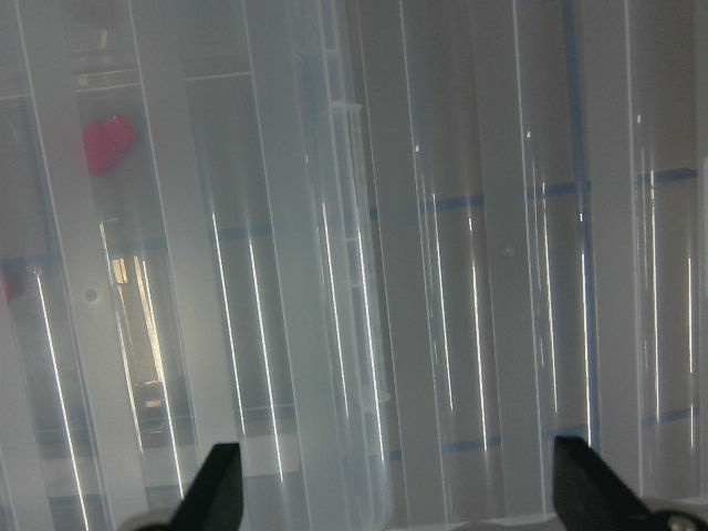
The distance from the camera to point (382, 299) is 0.485 m.
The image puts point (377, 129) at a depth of 0.465 m.
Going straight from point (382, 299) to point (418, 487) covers 0.198 m.
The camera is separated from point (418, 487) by 0.516 m.
